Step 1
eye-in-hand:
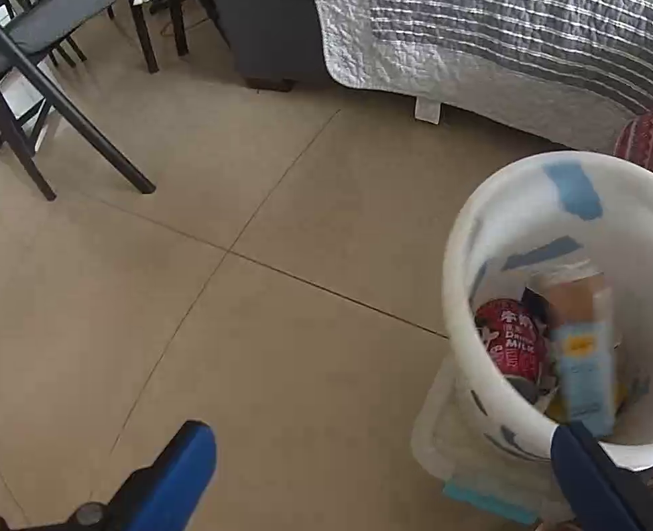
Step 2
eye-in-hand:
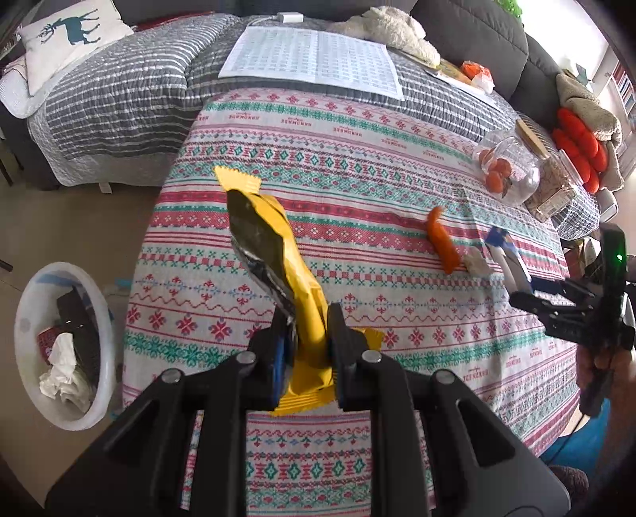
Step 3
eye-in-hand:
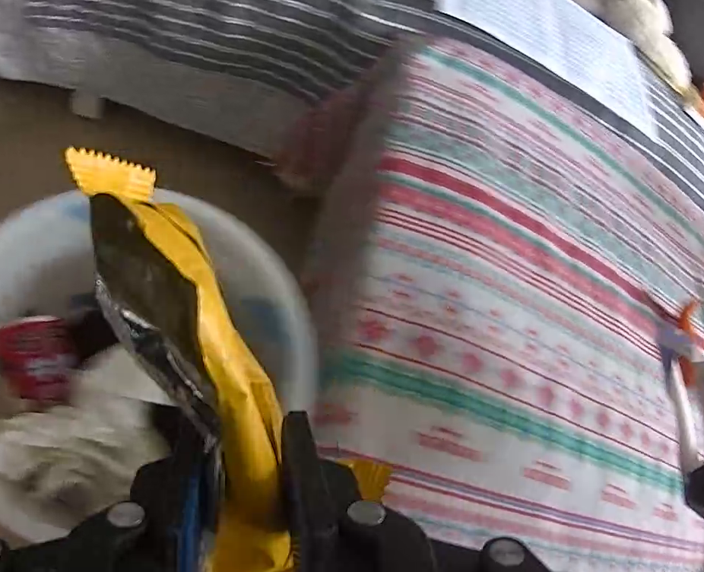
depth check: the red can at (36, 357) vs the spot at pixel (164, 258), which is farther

red can at (36, 357)

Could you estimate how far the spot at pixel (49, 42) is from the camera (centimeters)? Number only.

47.1

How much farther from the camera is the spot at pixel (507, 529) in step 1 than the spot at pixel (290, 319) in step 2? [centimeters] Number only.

26.0

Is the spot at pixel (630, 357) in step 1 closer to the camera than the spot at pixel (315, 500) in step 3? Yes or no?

No

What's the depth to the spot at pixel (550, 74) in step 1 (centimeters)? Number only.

46.1

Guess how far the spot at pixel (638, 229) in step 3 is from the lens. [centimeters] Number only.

39.8

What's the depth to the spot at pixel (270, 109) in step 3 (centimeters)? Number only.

54.3

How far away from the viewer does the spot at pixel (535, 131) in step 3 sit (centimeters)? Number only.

39.1

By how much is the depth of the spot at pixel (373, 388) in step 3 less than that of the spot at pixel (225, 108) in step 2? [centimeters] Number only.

6.5

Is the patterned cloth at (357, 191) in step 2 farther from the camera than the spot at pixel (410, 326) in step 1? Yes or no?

No

